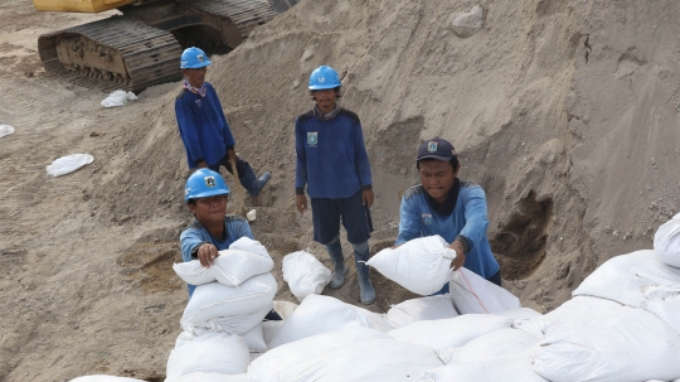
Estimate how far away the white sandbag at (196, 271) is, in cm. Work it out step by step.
Edges: (172, 265), (215, 279)
Real span ~ 20.5 cm
Span in the image = sqrt((215 - 172)**2 + (279 - 265)**2) = 45 px
Focal length ~ 720 px
Depth = focal length * real span / span in the image = 720 * 20.5 / 45 = 328.0 cm
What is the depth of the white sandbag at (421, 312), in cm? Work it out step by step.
Edges: (384, 317), (452, 304)
Real span ~ 35.2 cm
Span in the image = sqrt((452 - 384)**2 + (317 - 304)**2) = 69 px
Depth = focal length * real span / span in the image = 720 * 35.2 / 69 = 367.3 cm
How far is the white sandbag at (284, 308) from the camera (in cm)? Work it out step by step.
Edges: (273, 305), (298, 305)
Real span ~ 13.9 cm
Span in the image = 298 - 273 = 25 px
Depth = focal length * real span / span in the image = 720 * 13.9 / 25 = 400.3 cm
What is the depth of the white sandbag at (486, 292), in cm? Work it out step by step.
Edges: (453, 272), (520, 308)
Real span ~ 37.3 cm
Span in the image = sqrt((520 - 453)**2 + (308 - 272)**2) = 76 px
Depth = focal length * real span / span in the image = 720 * 37.3 / 76 = 353.4 cm
